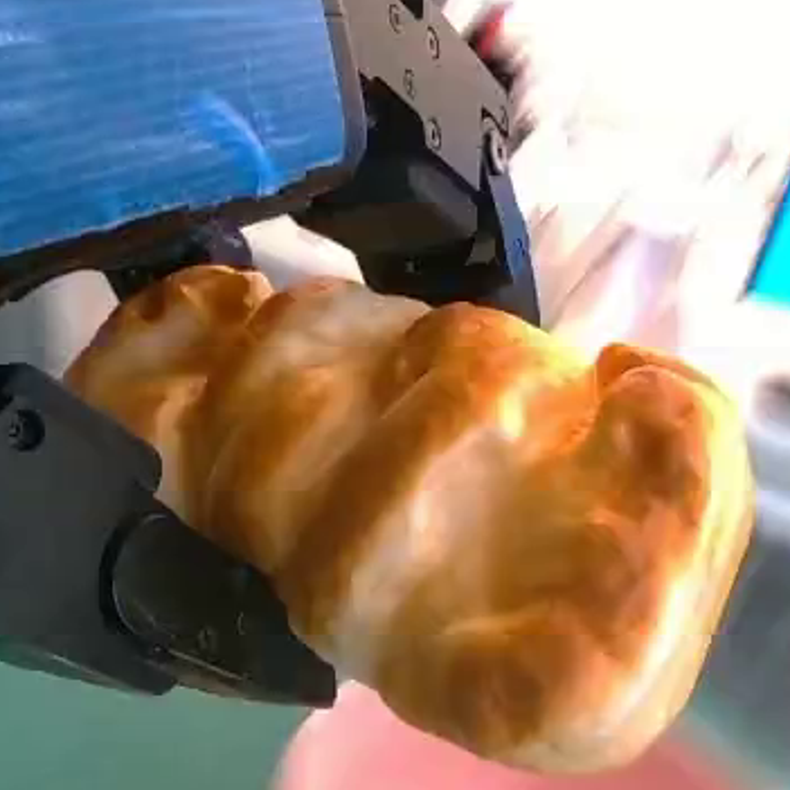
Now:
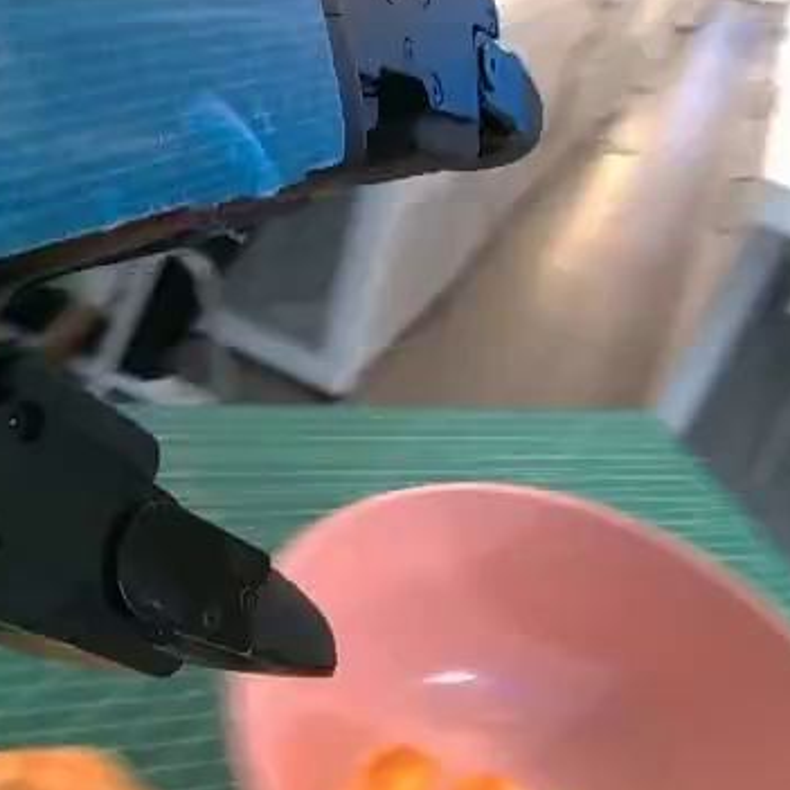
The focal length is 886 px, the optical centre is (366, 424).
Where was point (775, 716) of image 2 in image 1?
out of view
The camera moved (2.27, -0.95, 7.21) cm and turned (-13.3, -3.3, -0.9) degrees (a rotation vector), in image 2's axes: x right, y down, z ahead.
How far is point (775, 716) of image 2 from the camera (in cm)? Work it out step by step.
Same point in image 1: out of view, so can't triangulate
Depth ≈ 27.9 cm
